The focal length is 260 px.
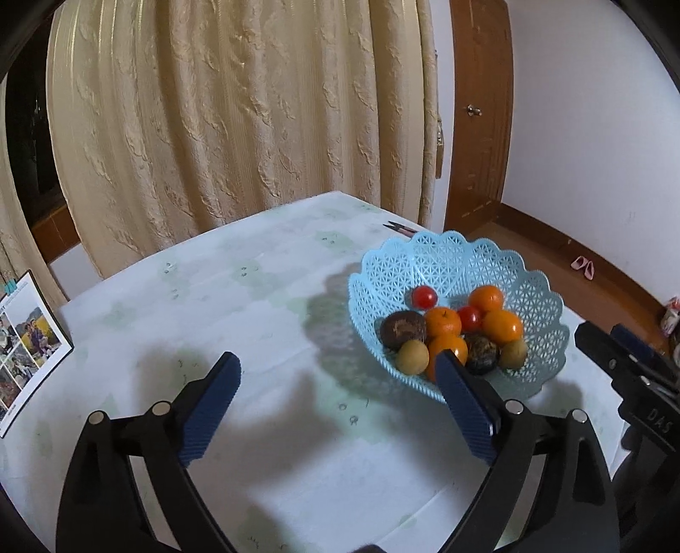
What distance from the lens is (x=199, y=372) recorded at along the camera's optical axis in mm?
221

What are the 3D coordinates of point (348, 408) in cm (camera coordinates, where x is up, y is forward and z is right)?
(-10.2, 19.2, 0.9)

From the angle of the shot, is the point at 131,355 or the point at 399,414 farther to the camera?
the point at 131,355

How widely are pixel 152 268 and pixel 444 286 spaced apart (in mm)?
436

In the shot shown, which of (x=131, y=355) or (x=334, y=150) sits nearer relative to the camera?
(x=131, y=355)

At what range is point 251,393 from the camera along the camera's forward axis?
0.205m

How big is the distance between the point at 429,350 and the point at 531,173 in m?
2.325

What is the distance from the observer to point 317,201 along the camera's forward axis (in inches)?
20.27

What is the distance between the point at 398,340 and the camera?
0.202 m

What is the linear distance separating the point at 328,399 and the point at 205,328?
0.163m

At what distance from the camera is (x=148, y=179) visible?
410 millimetres

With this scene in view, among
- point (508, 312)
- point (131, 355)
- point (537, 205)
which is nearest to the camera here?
point (508, 312)

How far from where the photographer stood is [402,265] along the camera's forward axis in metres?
0.285

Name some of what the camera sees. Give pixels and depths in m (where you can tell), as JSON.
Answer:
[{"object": "photo calendar", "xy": [26, 340]}, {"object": "table", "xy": [213, 297], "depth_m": 0.306}, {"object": "light blue lattice basket", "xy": [459, 255], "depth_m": 0.287}]

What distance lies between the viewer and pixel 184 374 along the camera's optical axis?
0.219 m

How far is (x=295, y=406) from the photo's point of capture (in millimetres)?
195

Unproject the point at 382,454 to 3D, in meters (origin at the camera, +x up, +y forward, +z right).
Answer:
(-0.127, 0.159, 0.033)

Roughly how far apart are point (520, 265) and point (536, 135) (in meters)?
2.174
